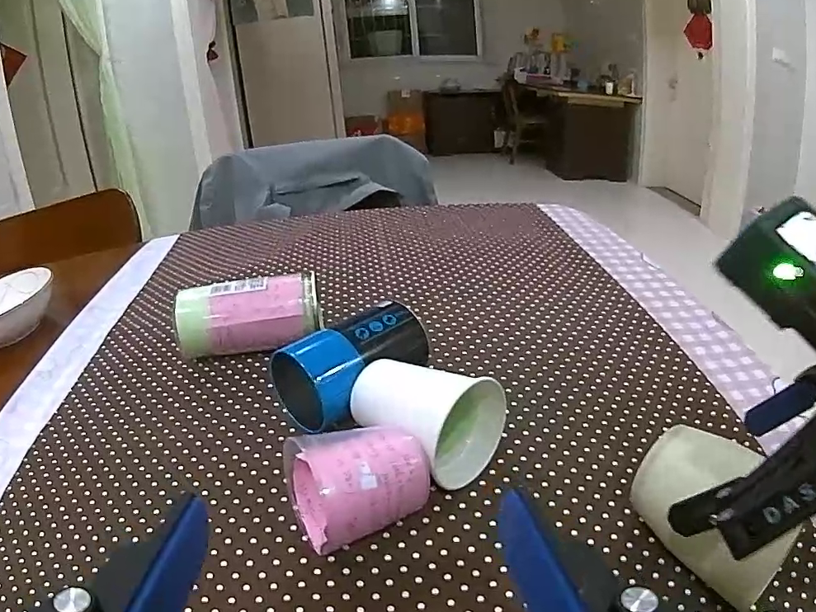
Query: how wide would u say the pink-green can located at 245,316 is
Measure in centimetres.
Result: 6.7 centimetres
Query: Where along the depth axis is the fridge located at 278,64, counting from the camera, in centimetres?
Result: 323.6 centimetres
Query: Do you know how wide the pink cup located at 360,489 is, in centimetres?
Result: 6.0 centimetres
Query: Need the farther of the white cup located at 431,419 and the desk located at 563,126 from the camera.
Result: The desk
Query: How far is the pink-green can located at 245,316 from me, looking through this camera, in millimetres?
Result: 435 millimetres
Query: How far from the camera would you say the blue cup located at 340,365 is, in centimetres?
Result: 34.5 centimetres
